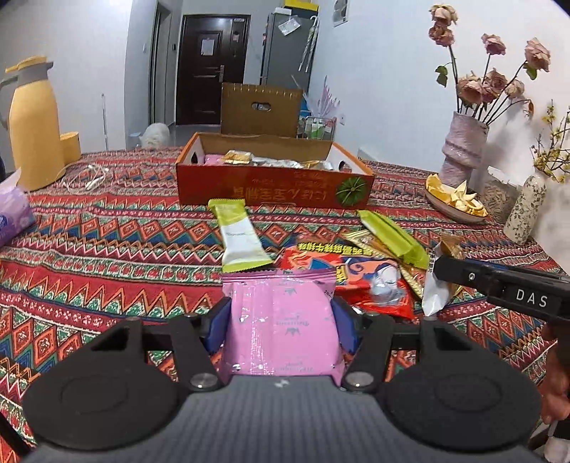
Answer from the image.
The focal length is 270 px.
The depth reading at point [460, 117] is 59.0 centimetres.
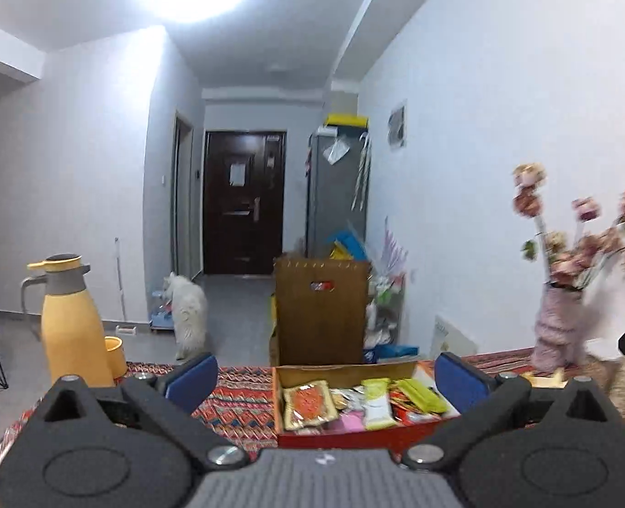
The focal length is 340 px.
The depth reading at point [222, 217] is 484.6 centimetres.
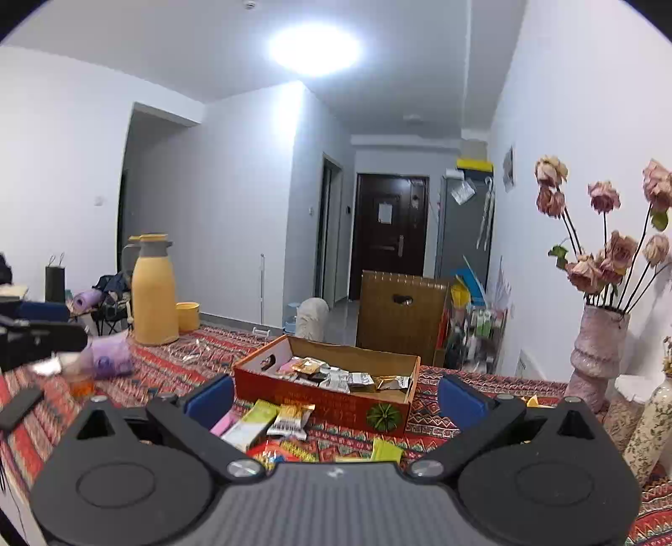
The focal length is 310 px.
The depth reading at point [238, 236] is 316.6 centimetres.
